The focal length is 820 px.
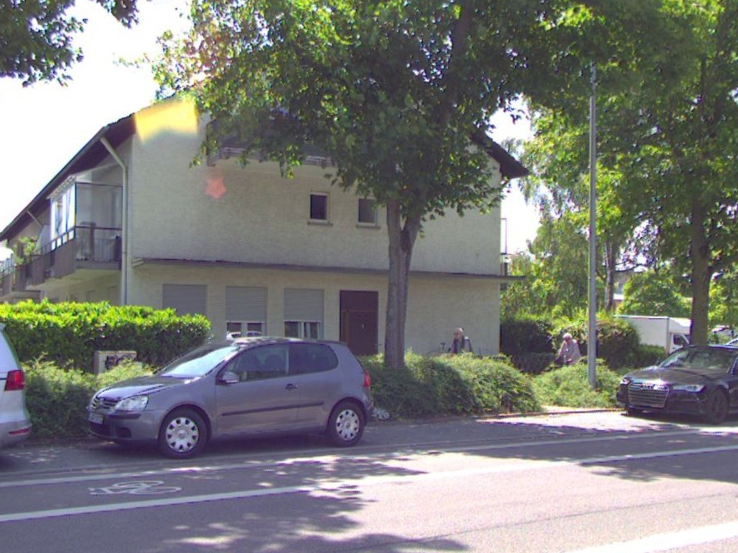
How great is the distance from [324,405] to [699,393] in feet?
29.2

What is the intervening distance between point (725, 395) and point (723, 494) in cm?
1040

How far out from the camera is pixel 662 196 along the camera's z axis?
23516 millimetres

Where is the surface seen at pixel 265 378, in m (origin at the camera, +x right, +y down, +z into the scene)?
(-1.38, 1.31, 10.80)

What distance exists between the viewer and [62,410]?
11.2m

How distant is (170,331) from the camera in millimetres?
16893

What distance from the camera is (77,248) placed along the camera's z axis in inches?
844

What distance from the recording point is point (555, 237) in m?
32.8

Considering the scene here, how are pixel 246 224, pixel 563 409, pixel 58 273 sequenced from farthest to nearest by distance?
pixel 58 273
pixel 246 224
pixel 563 409

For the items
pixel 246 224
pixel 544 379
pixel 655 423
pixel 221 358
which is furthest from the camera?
pixel 246 224

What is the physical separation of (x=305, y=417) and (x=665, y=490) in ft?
15.5

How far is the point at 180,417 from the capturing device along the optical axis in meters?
9.97

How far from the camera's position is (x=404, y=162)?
49.7 ft

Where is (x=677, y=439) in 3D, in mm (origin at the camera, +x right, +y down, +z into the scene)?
(4411, 2305, 12755)

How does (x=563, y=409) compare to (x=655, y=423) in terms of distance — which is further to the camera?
(x=563, y=409)

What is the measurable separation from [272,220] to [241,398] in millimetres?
13289

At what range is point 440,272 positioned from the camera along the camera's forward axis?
84.5ft

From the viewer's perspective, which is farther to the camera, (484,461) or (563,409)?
(563,409)

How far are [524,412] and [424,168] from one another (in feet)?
15.9

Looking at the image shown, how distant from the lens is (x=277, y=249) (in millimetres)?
23365

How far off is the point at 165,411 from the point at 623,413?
392 inches

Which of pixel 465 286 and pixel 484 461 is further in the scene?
pixel 465 286

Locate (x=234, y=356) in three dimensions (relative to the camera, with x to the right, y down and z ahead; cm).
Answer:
(-200, 114, 1201)
